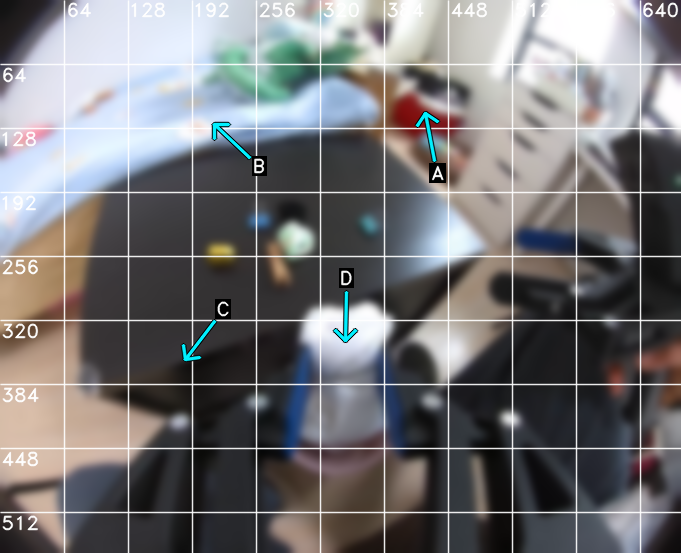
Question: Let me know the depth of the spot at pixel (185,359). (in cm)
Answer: I'd say 21.3 cm.

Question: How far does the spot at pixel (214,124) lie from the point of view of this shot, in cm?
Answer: The depth is 40.0 cm.

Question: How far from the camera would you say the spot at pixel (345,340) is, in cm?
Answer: 11.7 cm from the camera.

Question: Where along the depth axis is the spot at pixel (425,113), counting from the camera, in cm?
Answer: 131.3 cm or so.

